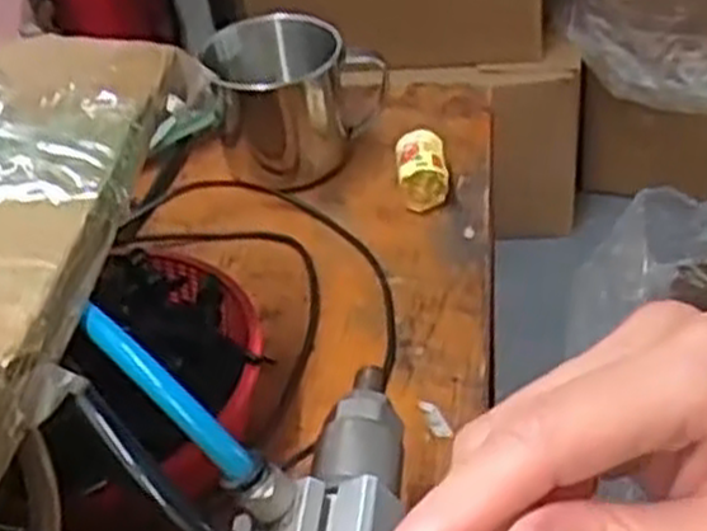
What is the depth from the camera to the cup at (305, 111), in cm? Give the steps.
Opposite edges: (199, 61), (385, 61)
Physical size across the line of sight ≈ 9.6 cm
Size in the image = 385 - 199 = 186 px
Focal length ≈ 990 px
Depth = focal length × physical size / size in the image = 990 × 9.6 / 186 = 51.1 cm
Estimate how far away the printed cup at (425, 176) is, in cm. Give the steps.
Opposite edges: (413, 129), (430, 211)
Physical size across the line of sight ≈ 4.2 cm
Size in the image = √((430 - 413)² + (211 - 129)²) = 84 px
Depth = focal length × physical size / size in the image = 990 × 4.2 / 84 = 49.5 cm
